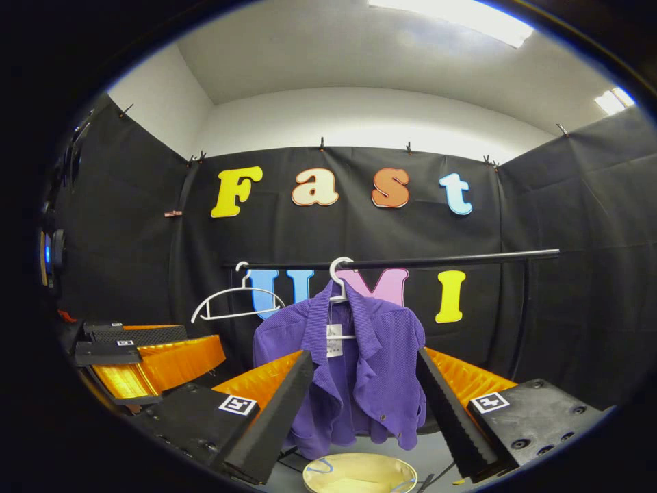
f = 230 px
From where the picture was taken, the point at (403, 247) is about 94.4 cm away.
Measured from the camera, the point at (466, 299) is 85.9 cm away.
The z-distance from the camera to the point at (484, 256) is 28.4 cm.
Between the point at (282, 336) and the point at (314, 164), the nearer to the camera turns out to be the point at (282, 336).
In this image, the depth of the point at (374, 244) is roughly 94.7 cm.
Judging by eye, the point at (361, 357) is 36.4 cm from the camera.
